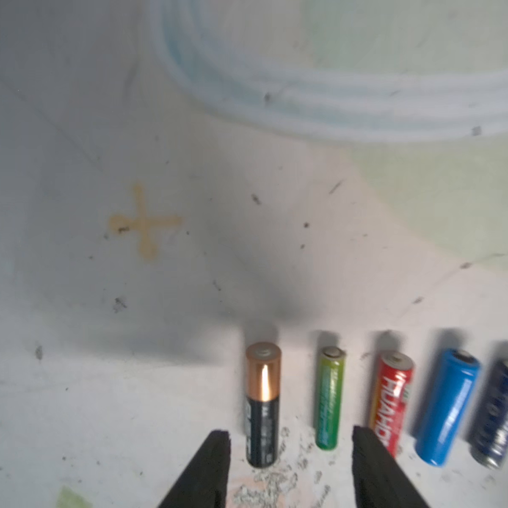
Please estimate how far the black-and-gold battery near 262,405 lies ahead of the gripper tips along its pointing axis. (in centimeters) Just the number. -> 1.2
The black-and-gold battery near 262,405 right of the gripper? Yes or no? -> No.
